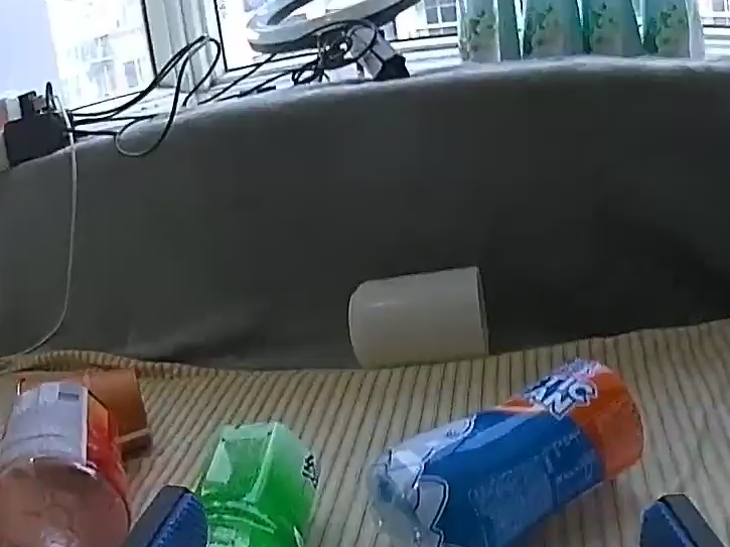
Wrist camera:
Given that the white roll won't move, must the grey cushion at pixel (613, 196) go left or right to reach it?
A. left
B. right
Answer:
A. left
From this view, does the white roll appear wider than 10cm?
A. No
B. Yes
Answer:
A. No
To reach the grey cushion at pixel (613, 196), which vertical direction in the picture must the white roll travel?
A. down
B. up
Answer:
B. up
